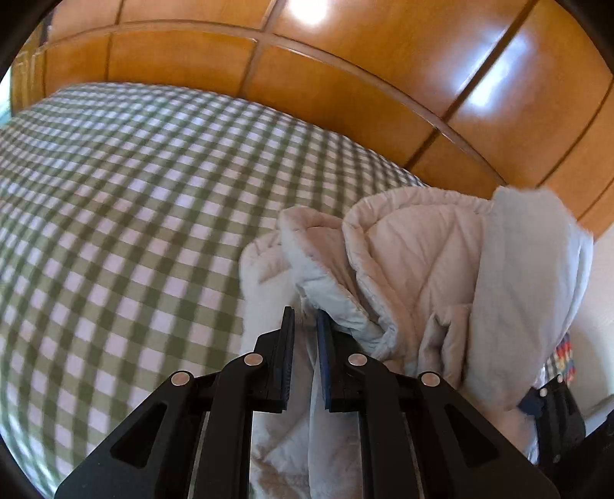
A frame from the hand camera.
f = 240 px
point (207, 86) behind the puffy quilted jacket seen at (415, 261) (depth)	22cm.
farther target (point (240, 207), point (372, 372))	Point (240, 207).
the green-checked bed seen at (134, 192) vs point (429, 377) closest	Point (429, 377).
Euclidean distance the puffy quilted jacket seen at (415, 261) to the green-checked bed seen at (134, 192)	23cm.
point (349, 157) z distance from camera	34cm.
